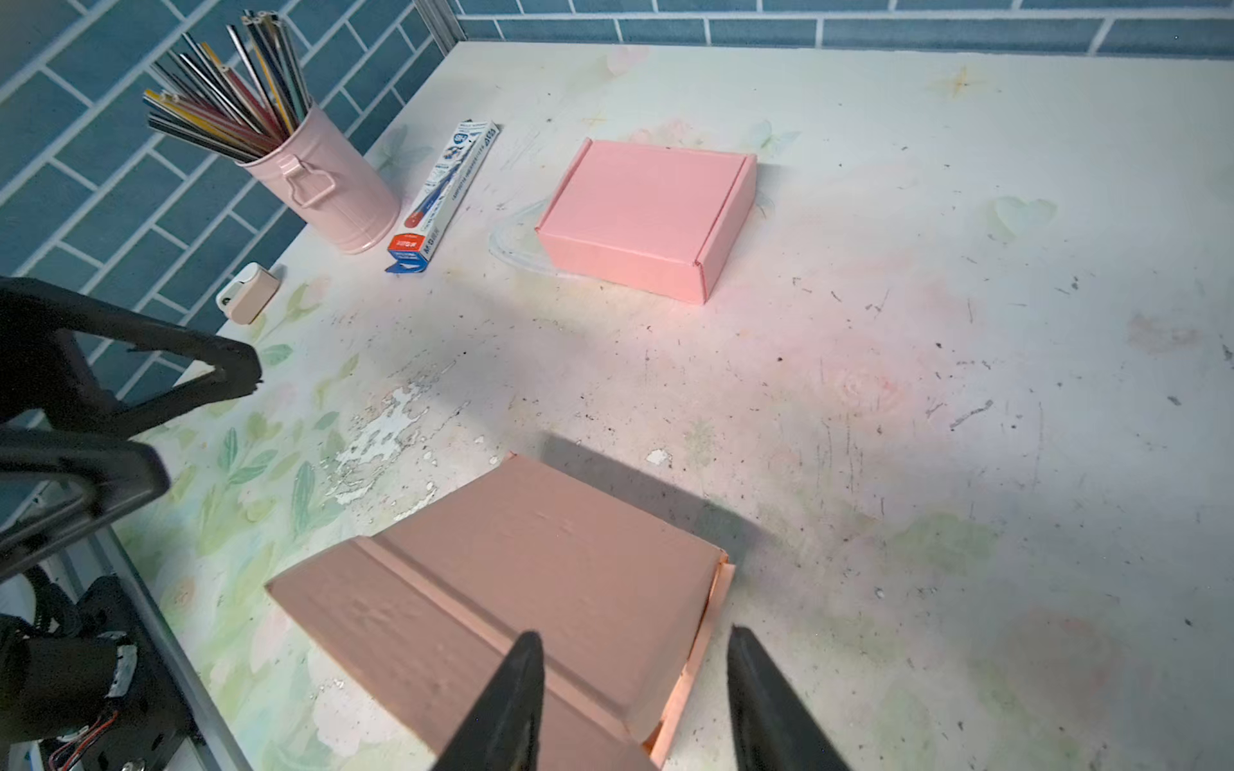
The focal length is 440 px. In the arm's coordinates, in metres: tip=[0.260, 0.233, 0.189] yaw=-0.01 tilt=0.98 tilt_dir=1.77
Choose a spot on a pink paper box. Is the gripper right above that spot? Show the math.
Pink paper box: pixel (640, 223)
Spot straight below the gripper: (709, 649)
Error right in the picture ≈ -0.024 m
Error up in the picture ≈ 0.270 m
Picture right, in the arm's axes = (cos(yaw), sin(yaw)) = (cos(-0.01), sin(-0.01)) = (1.000, -0.010)
Picture up, in the arm's axes = (-sin(yaw), cos(yaw)) = (0.010, 1.000)
Move = error right · picture right + error up · picture up = -0.024 · (1.000, -0.010) + 0.270 · (0.010, 1.000) = (-0.021, 0.270) m
Goal = tip + move = (0.260, 0.233) + (-0.021, 0.270) = (0.239, 0.503) m
Length of the move = √((-0.021)² + 0.270²) = 0.271 m
Lined up (within 0.02 m)? 0.271 ≥ 0.02, so no
